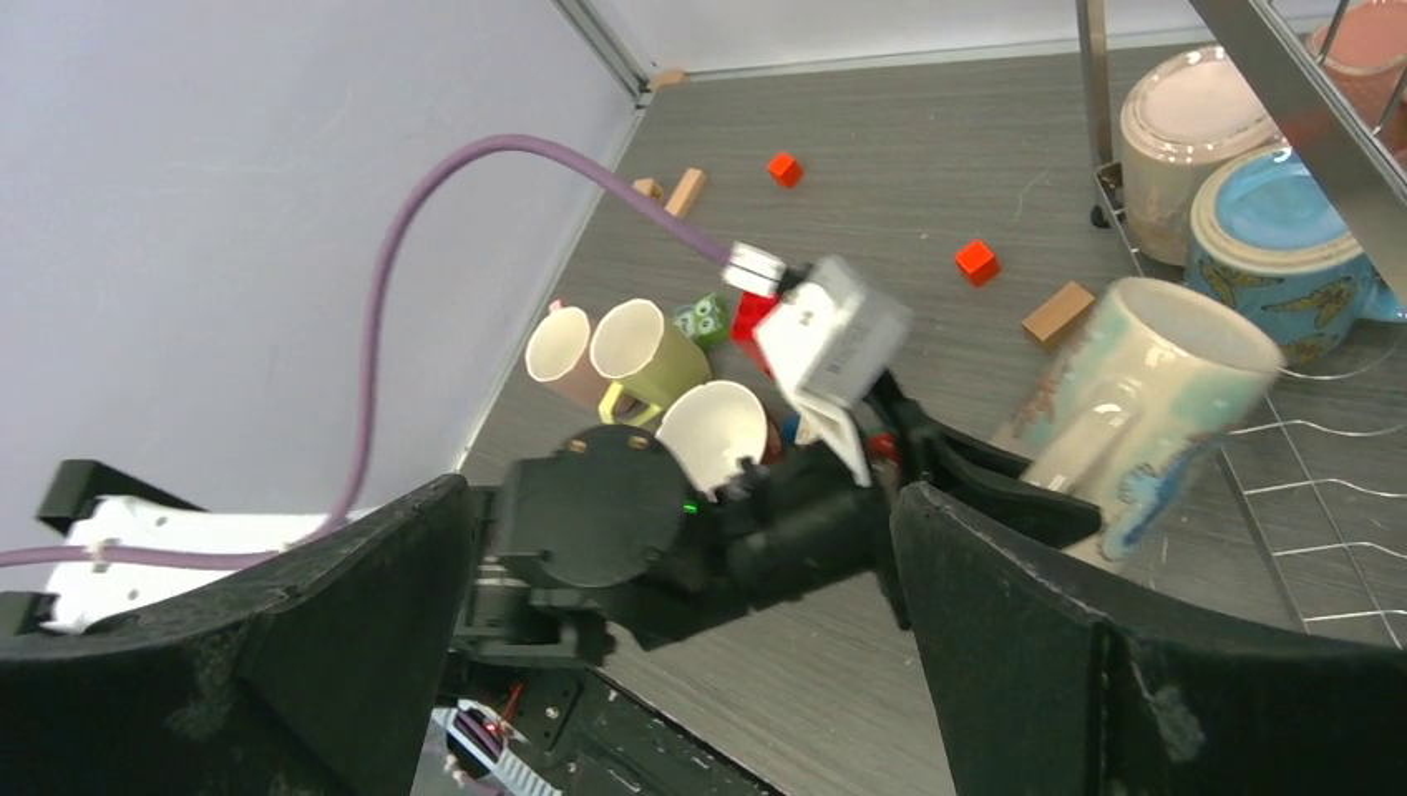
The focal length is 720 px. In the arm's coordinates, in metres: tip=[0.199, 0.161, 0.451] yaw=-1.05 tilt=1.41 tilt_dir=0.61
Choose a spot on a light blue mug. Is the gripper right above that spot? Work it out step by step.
Light blue mug: pixel (1276, 261)
Going straight down, the gripper lands at: (1022, 709)
Error right in the image ≈ 0.189 m
Error up in the image ≈ 0.182 m
Image right, in the arm's axes = (cos(yaw), sin(yaw)) = (cos(-1.05), sin(-1.05)) = (0.498, -0.867)
Image up, in the arm's axes = (-sin(yaw), cos(yaw)) = (0.867, 0.498)
Move = error right * image right + error up * image up = 0.189 * (0.498, -0.867) + 0.182 * (0.867, 0.498) = (0.252, -0.073) m
New position = tip + move = (0.199, 0.161) + (0.252, -0.073) = (0.451, 0.088) m
Distance to move = sqrt(0.252^2 + (-0.073)^2) = 0.262 m
Lined up (within 0.02 m)? 0.262 >= 0.02, so no
